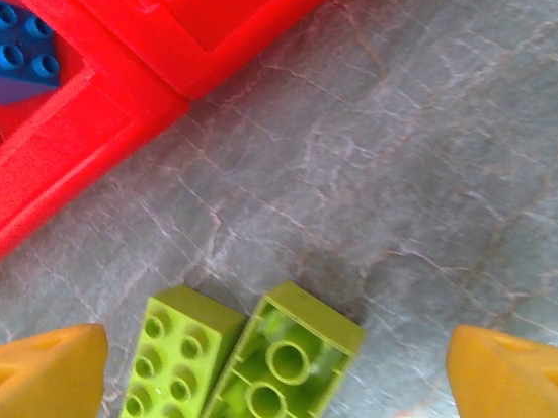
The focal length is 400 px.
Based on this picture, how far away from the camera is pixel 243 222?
0.485ft

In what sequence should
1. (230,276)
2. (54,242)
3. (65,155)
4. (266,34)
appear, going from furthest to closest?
(54,242) > (230,276) > (65,155) > (266,34)

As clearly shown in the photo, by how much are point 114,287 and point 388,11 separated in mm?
153

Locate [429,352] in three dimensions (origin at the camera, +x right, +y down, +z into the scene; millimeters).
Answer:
(48, 45, 126)

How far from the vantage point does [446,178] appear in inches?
4.75

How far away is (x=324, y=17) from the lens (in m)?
0.131

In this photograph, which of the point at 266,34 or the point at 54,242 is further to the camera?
the point at 54,242

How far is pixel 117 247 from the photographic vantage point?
0.564ft

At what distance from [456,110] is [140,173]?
0.399 feet

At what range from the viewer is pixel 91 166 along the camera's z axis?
0.132 m

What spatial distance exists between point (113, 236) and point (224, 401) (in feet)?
0.276

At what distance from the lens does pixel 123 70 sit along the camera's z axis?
107mm

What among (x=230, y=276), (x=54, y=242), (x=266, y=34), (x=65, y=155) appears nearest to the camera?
(x=266, y=34)

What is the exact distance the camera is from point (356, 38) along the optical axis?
0.128 m

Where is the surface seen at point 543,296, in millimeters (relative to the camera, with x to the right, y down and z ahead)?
(76, 25, 113)

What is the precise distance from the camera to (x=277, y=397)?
5.13 inches

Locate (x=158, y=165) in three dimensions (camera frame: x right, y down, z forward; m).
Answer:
(-0.049, -0.018, 0.161)

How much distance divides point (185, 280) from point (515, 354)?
118mm

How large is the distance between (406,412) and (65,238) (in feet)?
0.525

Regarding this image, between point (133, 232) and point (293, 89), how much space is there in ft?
0.296

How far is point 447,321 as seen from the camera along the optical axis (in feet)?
0.405

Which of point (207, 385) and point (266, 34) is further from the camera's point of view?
point (207, 385)
